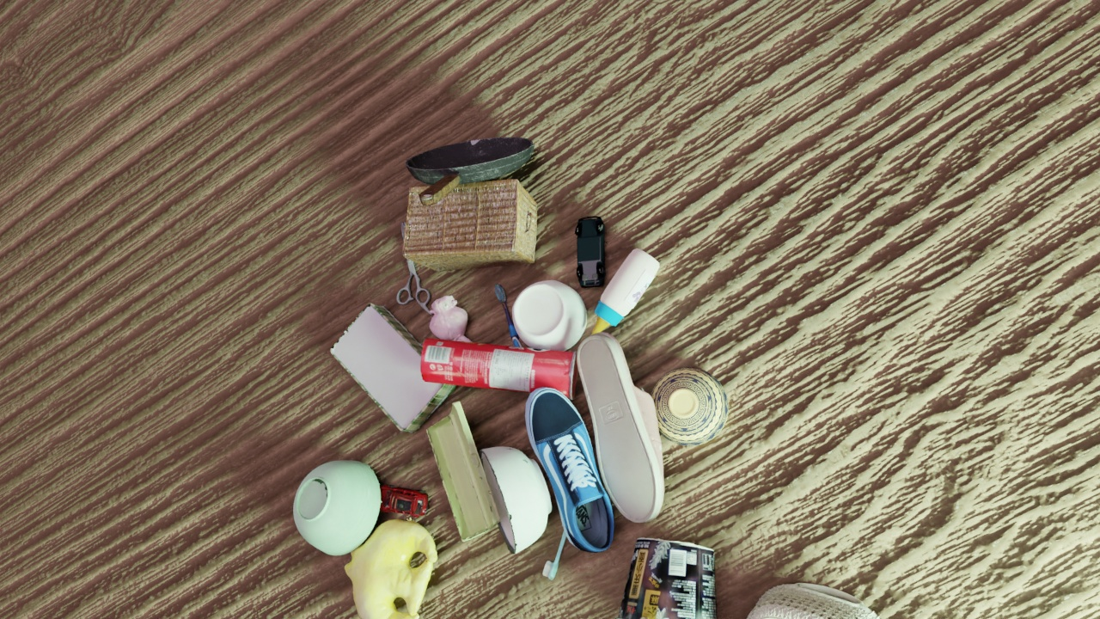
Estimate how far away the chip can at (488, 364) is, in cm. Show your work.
Edges: (421, 360), (575, 375)
Real size across the line of sight ≈ 23.3 cm
Size in the image = √((575 - 421)² + (375 - 360)²) = 155 px
Focal length ≈ 790 px
Distance = focal length × real size / size in the image = 790 × 23.3 / 155 = 118.8 cm
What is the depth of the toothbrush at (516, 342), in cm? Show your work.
Edges: (497, 284), (529, 384)
Real size across the line of sight ≈ 16.5 cm
Size in the image = √((529 - 497)² + (384 - 284)²) = 105 px
Distance = focal length × real size / size in the image = 790 × 16.5 / 105 = 124.1 cm
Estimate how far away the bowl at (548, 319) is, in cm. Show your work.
Edges: (511, 314), (586, 314)
Real size across the line of sight ≈ 11.5 cm
Size in the image = 586 - 511 = 75 px
Distance = focal length × real size / size in the image = 790 × 11.5 / 75 = 121.1 cm
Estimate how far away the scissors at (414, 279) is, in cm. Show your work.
Edges: (403, 223), (398, 303)
Real size across the line of sight ≈ 13.6 cm
Size in the image = √((403 - 398)² + (303 - 223)²) = 80 px
Distance = focal length × real size / size in the image = 790 × 13.6 / 80 = 134.3 cm
